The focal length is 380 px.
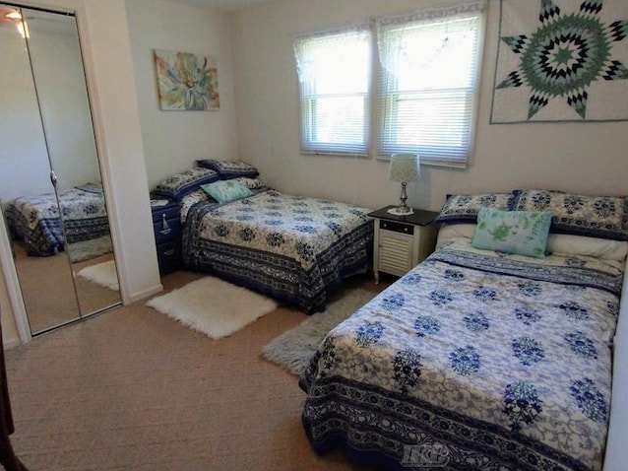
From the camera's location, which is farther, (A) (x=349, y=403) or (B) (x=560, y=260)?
(B) (x=560, y=260)

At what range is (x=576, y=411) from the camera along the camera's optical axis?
1.22 metres

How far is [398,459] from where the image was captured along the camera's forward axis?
4.97 ft

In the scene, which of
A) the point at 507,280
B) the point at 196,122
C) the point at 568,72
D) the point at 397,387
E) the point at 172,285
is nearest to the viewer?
the point at 397,387

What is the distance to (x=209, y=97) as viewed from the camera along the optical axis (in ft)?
13.8

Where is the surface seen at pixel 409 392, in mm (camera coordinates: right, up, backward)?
(366, -600, -1460)

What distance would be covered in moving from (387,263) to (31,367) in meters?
2.59

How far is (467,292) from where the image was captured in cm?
203

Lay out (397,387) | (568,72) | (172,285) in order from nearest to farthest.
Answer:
(397,387), (568,72), (172,285)

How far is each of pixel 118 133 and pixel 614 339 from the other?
3166 mm

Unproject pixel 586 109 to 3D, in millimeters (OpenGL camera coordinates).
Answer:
(1829, 843, -2569)

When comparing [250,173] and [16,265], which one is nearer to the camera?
[16,265]

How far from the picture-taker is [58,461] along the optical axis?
1.70 meters

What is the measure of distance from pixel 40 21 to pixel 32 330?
80.1 inches

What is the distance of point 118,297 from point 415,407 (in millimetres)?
2546

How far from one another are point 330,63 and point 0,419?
11.5 feet

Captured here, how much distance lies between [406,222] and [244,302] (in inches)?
56.5

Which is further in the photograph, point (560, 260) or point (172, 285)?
point (172, 285)

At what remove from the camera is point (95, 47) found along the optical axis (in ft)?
8.54

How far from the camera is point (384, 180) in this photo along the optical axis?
3.61 m

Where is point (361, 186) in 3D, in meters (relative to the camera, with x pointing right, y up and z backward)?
(0.47, 0.48, -3.77)

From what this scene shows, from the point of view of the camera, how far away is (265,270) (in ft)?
10.1

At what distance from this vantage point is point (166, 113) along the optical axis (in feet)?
12.7
